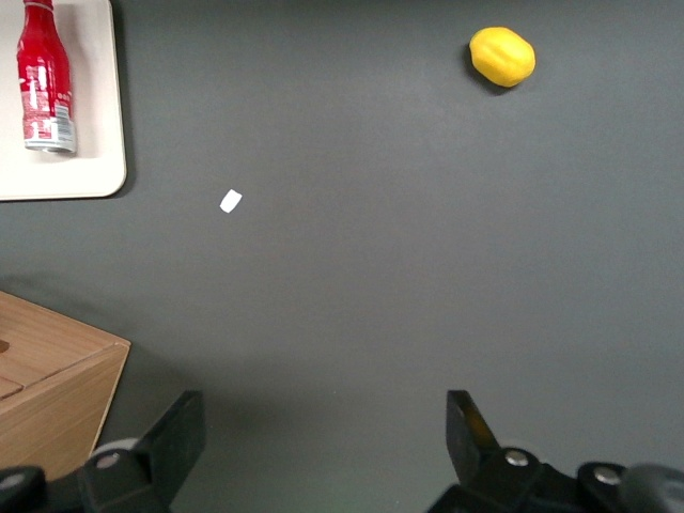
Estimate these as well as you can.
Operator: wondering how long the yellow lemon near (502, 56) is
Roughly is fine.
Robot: At its longest, the yellow lemon near (502, 56) measures roughly 8 centimeters.
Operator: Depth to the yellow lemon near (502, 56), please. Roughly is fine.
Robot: The camera sees the yellow lemon near (502, 56) at a depth of 48 centimeters.
